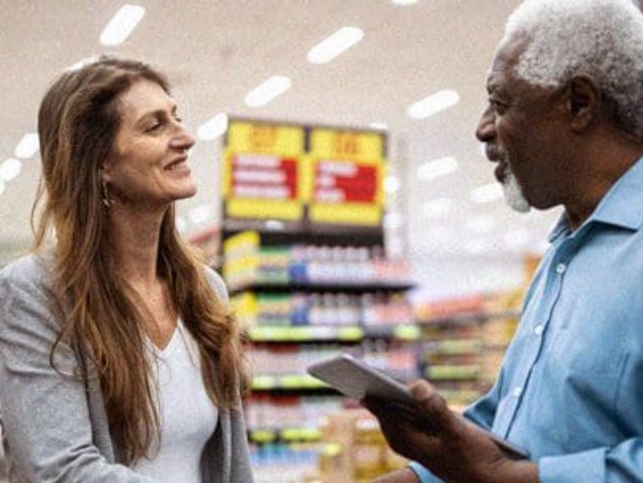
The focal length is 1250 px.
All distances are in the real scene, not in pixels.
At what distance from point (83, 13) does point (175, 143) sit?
322 inches

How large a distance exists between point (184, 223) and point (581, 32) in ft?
73.6

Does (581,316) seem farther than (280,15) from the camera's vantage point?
No

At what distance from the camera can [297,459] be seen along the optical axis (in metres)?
8.49

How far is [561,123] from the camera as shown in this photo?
1.61 metres

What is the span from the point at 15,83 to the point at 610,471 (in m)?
11.6

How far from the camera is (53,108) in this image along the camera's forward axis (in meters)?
2.12

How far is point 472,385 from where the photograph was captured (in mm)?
15161

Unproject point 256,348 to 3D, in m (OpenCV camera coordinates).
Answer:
(-0.45, 0.75, 8.75)

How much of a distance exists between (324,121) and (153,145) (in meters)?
12.6

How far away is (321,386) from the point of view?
8938 mm

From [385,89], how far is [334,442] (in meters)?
7.21

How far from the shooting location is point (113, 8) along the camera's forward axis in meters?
9.89

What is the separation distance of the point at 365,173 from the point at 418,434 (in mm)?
7765

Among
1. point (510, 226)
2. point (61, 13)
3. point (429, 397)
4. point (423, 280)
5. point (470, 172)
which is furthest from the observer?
point (423, 280)

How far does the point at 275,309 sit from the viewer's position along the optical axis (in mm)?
8671

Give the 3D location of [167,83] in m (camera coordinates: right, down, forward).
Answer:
(-0.28, -0.28, 2.27)

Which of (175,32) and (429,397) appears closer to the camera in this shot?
(429,397)

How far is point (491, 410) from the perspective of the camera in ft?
6.48

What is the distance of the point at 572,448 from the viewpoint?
151 centimetres

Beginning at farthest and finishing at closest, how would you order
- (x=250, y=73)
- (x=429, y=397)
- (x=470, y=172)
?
(x=470, y=172)
(x=250, y=73)
(x=429, y=397)

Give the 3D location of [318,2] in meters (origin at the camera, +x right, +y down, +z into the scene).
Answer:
(-0.02, -1.85, 9.73)
